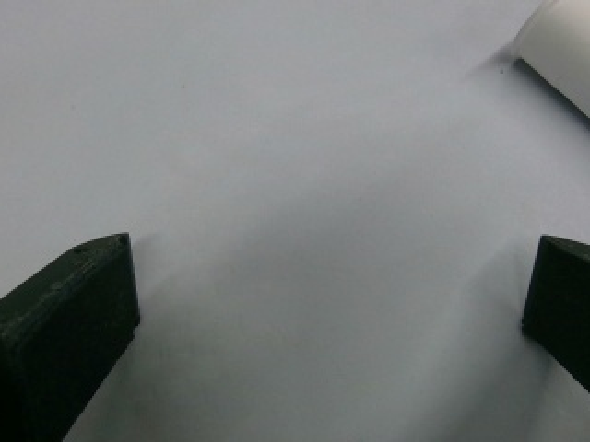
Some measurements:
1. What depth would a depth sensor at the camera report for the spot at (139,74)? I need it in metres. Tell me briefly.
Maybe 0.132 m.
2. How much farther off is the spot at (343,181) than the spot at (128,360)? I need it in metres. Tell me briefly.
0.021 m, approximately.
3. How distant is the spot at (128,360) from the spot at (343,181)? I need it in metres. Answer in a sentence.
My estimate is 0.071 m.
